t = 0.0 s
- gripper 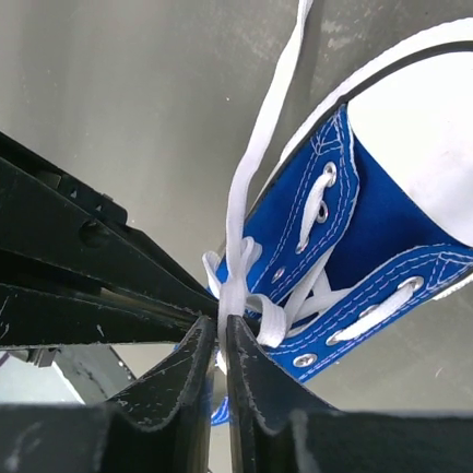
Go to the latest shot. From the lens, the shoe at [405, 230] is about fifteen centimetres away.
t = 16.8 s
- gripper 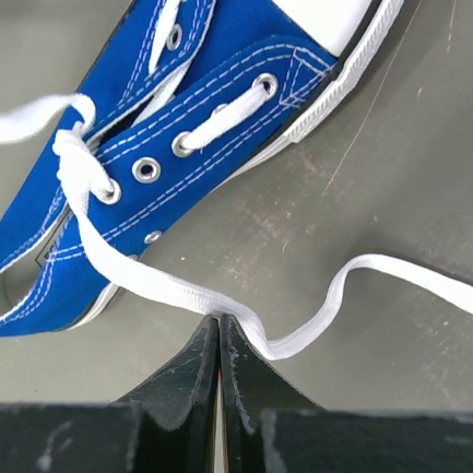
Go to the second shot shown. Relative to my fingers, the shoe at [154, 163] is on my left.
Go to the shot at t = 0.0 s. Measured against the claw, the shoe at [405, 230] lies right.
